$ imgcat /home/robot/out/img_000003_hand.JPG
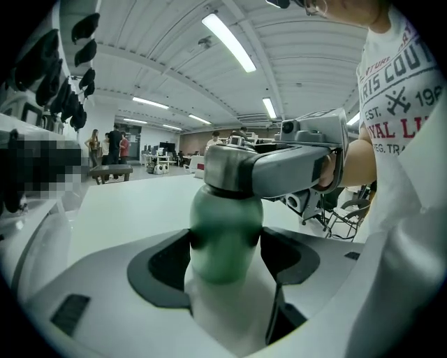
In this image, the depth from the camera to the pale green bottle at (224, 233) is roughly 6.6 centimeters.
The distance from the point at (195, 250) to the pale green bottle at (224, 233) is 3.7 centimeters.
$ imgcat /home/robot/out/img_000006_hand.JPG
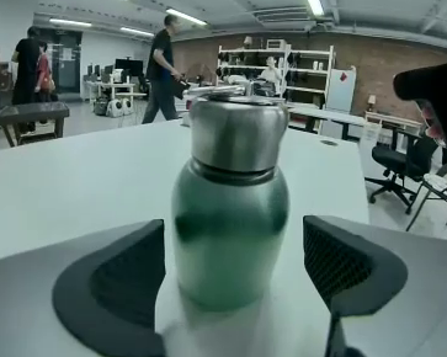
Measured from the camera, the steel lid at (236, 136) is 7.3 centimeters away.
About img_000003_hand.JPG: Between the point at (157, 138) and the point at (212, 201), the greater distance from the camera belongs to the point at (157, 138).
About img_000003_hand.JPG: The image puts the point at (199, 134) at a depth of 538.7 centimeters.
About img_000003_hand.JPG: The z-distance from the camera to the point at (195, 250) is 7.9 centimeters.
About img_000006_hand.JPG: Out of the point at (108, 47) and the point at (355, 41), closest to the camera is the point at (355, 41).
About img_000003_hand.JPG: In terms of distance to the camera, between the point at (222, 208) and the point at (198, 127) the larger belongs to the point at (198, 127).
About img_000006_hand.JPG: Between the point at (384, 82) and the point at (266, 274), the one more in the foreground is the point at (266, 274).
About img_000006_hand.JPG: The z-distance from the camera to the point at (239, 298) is 12.0 centimeters.
